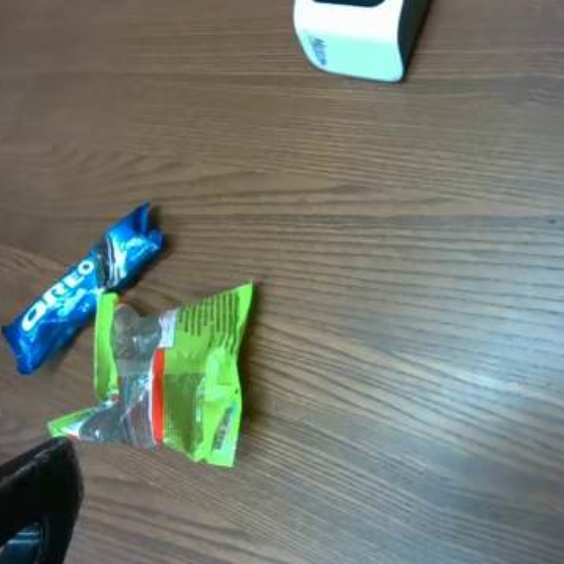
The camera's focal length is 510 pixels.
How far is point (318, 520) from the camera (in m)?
0.37
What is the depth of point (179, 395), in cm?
37.8
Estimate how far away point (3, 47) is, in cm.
63.9
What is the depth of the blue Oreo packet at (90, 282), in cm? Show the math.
Real span ≈ 17.1 cm
Endpoints: (15, 353), (150, 227)
Span in pixels = √((150 - 15)² + (353 - 227)²) = 185 px
Distance = focal length · real span / span in pixels = 510 · 17.1 / 185 = 47.1 cm
